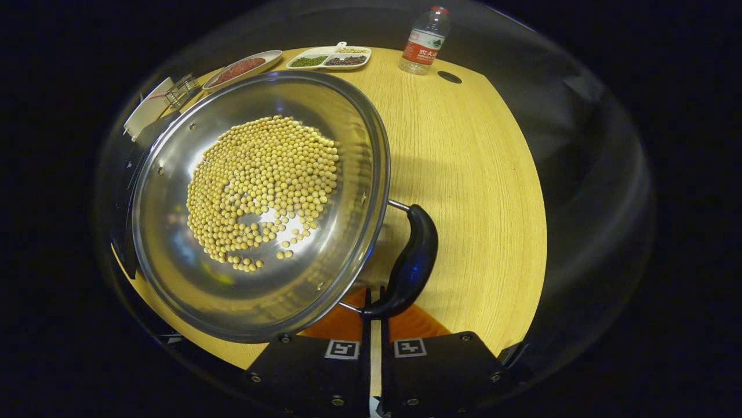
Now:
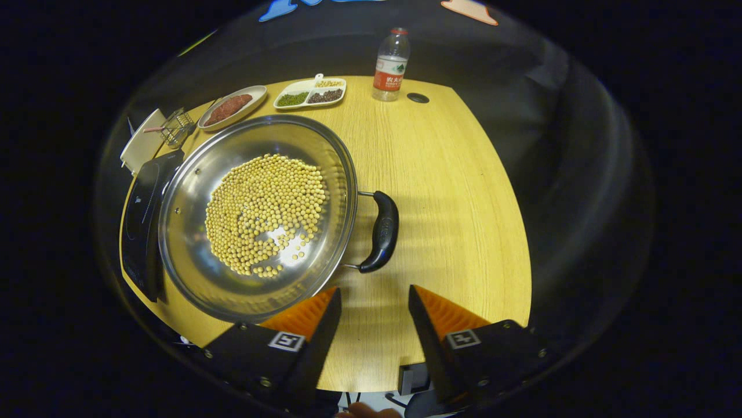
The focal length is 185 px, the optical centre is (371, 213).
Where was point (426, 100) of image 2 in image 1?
[459, 80]
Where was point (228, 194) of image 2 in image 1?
[220, 156]
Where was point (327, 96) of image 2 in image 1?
[348, 60]
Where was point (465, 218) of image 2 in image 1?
[492, 216]
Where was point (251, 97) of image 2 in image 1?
[264, 60]
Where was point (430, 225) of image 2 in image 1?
[455, 218]
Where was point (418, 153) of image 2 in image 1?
[448, 132]
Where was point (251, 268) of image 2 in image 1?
[226, 255]
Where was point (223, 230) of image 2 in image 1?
[204, 200]
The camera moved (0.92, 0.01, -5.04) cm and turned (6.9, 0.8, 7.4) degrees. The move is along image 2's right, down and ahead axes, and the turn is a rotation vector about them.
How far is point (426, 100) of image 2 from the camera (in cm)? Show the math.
In image 1: (459, 80)
Lens distortion: too large to triangulate
Depth by eye ~ 35.7 cm
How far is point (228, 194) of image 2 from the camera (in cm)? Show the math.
In image 1: (220, 156)
Lens distortion: too large to triangulate
Depth by eye ~ 21.2 cm
